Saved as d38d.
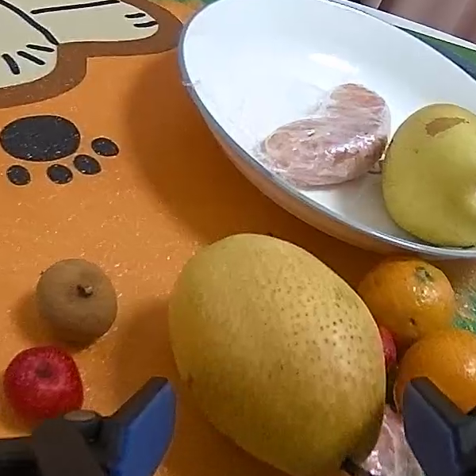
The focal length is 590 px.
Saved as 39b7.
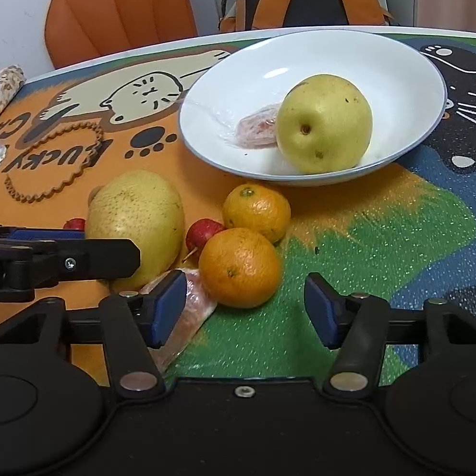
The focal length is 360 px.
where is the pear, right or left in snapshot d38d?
right
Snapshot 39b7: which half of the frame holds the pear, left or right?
right
